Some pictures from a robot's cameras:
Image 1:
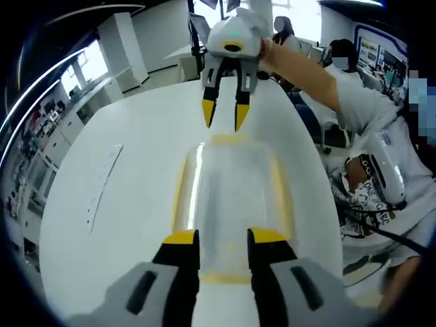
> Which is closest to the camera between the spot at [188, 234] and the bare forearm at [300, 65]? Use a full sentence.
Of the spot at [188, 234] and the bare forearm at [300, 65], the camera is closer to the spot at [188, 234].
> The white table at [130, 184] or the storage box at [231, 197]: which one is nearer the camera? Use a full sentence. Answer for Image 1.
Between the white table at [130, 184] and the storage box at [231, 197], the lens is nearest to the storage box.
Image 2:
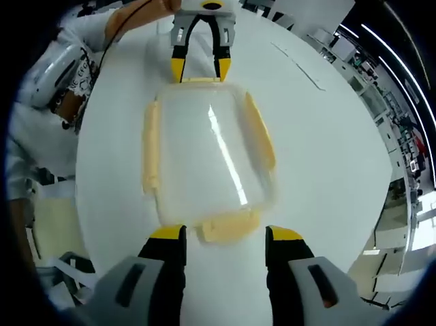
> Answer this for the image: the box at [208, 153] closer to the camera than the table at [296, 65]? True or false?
true
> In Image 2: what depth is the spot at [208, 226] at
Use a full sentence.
The spot at [208, 226] sits 5.6 in from the camera.
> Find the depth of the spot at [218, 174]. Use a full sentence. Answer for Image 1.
The range from the camera to the spot at [218, 174] is 11.7 in.
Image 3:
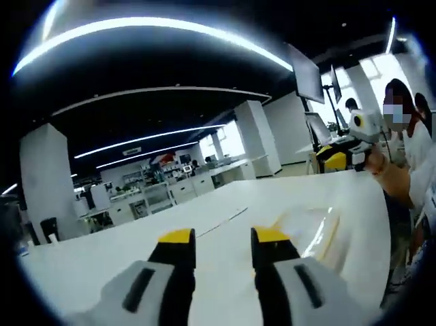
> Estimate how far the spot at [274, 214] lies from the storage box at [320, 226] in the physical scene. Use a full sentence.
The Euclidean distance from the storage box at [320, 226] to the spot at [274, 214] measures 8.2 in.
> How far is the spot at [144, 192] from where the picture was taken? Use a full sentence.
Looking through the camera, the spot at [144, 192] is about 77.3 in away.
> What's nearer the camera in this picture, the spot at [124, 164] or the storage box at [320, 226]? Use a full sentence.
For the spot at [124, 164] versus the storage box at [320, 226], closer to the camera is the storage box at [320, 226].
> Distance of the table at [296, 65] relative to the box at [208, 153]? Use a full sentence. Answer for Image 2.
The estimated distance from the table at [296, 65] to the box at [208, 153] is 17.8 in.
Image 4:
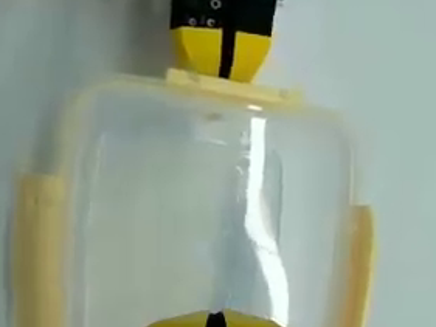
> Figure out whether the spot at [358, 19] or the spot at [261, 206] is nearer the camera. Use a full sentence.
Measured from the camera, the closer of the spot at [261, 206] and the spot at [358, 19] is the spot at [261, 206].
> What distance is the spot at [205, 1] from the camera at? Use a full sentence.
The spot at [205, 1] appears at a camera distance of 5.7 in.
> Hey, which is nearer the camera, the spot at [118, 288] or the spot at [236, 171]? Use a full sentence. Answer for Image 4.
Comparing the spot at [118, 288] with the spot at [236, 171], the nearer to the camera is the spot at [118, 288].
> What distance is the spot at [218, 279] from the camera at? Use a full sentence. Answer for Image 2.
The camera sees the spot at [218, 279] at a depth of 4.9 in.
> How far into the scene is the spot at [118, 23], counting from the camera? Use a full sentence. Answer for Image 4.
From where the picture was taken, the spot at [118, 23] is about 8.1 in away.
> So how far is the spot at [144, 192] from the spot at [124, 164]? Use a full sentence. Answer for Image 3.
distance from the spot at [144, 192] to the spot at [124, 164] is roughly 157.3 in
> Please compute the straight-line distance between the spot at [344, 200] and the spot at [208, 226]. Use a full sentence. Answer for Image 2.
The straight-line distance between the spot at [344, 200] and the spot at [208, 226] is 10.1 in.
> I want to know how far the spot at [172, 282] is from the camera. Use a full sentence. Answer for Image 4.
The estimated depth of the spot at [172, 282] from the camera is 7.8 in.
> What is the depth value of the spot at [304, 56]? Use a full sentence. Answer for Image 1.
Measured from the camera, the spot at [304, 56] is 8.5 in away.
